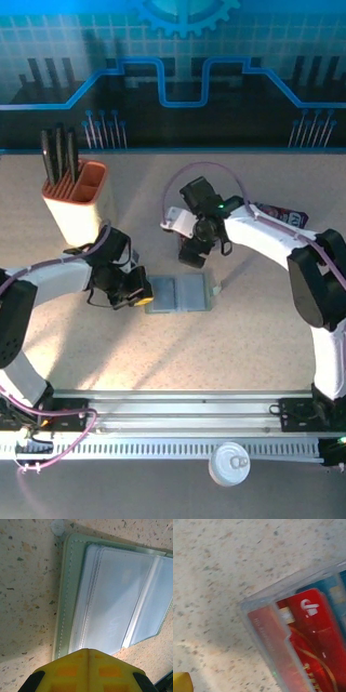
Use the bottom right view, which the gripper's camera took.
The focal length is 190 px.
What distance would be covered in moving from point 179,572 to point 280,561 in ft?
0.234

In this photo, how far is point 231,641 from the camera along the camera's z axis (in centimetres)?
14.2

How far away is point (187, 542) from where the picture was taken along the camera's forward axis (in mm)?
133

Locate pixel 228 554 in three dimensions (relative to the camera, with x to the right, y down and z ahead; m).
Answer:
(-0.021, -0.036, 0.138)

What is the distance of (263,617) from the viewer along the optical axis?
14.0 centimetres

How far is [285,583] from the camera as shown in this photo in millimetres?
147

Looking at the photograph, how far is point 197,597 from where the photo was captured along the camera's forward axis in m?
0.137

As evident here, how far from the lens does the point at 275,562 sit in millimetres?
144

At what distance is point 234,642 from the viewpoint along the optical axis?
143mm

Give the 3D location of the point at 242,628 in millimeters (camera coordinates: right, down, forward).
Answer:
(-12, 18, 143)

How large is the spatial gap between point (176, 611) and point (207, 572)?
3.4 centimetres

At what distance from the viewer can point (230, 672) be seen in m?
0.144

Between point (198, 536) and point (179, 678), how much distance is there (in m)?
0.093

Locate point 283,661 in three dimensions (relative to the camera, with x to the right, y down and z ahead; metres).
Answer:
(0.018, 0.044, 0.143)

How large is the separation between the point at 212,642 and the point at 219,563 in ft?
0.186

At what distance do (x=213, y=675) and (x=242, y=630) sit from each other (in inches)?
1.57

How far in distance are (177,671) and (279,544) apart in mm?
118

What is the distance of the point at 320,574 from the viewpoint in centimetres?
14.8
